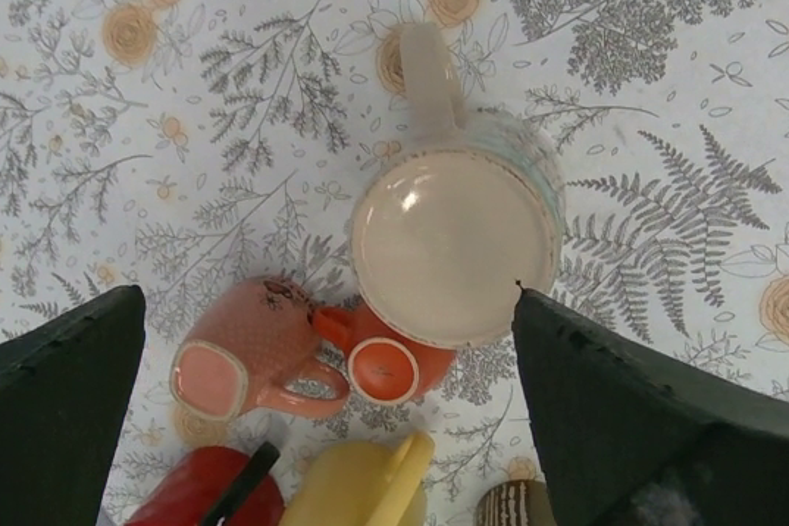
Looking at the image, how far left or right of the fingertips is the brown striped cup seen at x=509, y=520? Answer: right: 0.098 m
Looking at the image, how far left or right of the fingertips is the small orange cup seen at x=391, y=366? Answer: right: 0.032 m
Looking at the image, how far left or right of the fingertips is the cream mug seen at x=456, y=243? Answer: right: 0.045 m
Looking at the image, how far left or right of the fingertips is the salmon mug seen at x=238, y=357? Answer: left: 0.046 m
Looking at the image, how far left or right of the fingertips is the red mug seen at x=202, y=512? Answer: left: 0.075 m
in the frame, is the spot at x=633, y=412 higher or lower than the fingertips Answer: lower
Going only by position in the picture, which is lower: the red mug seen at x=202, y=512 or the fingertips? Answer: the red mug seen at x=202, y=512
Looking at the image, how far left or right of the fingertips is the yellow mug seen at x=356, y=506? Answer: right: 0.014 m
